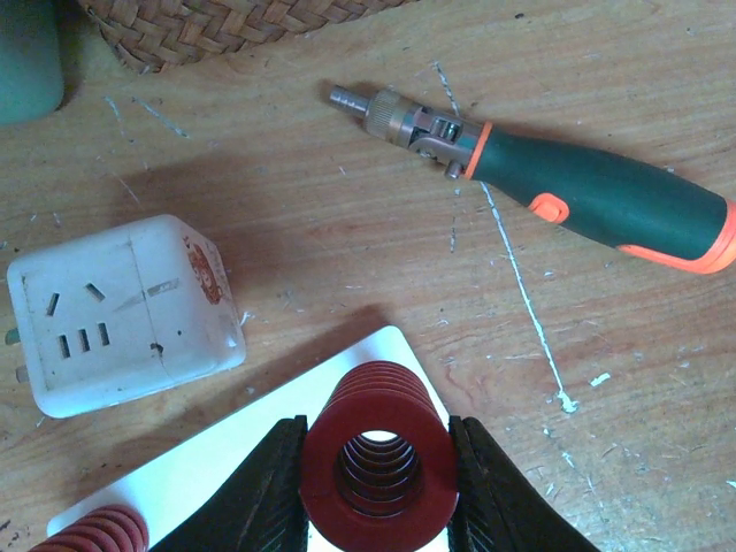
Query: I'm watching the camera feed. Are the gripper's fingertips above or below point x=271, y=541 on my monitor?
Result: In the picture, the gripper's fingertips are above point x=271, y=541.
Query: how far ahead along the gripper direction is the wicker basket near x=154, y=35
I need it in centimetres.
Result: Still 14.1 centimetres.
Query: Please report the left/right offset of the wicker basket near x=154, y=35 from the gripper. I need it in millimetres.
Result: Around 96 millimetres left.
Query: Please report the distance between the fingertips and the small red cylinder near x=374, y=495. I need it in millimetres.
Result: Distance is 12 millimetres.
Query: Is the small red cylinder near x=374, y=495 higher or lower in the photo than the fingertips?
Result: In the photo, the small red cylinder near x=374, y=495 appears lower than the fingertips.
